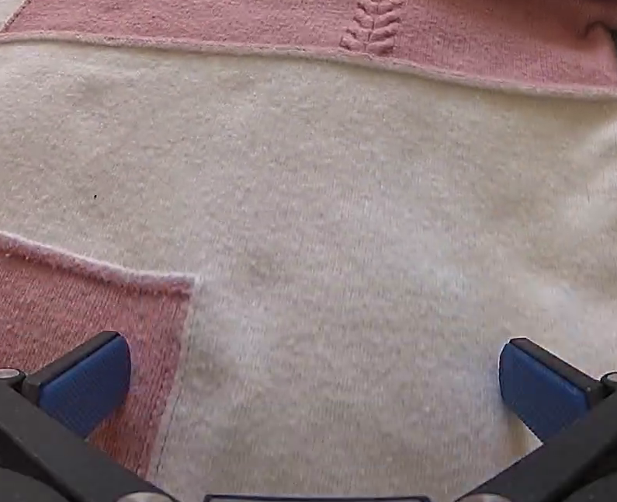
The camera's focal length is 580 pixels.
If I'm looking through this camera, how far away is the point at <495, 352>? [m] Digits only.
0.15
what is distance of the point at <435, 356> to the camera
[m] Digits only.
0.15
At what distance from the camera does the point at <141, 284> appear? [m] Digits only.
0.17
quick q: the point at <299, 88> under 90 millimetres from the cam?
no
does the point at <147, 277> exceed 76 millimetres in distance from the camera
yes
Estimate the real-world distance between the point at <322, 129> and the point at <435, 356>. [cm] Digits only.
9
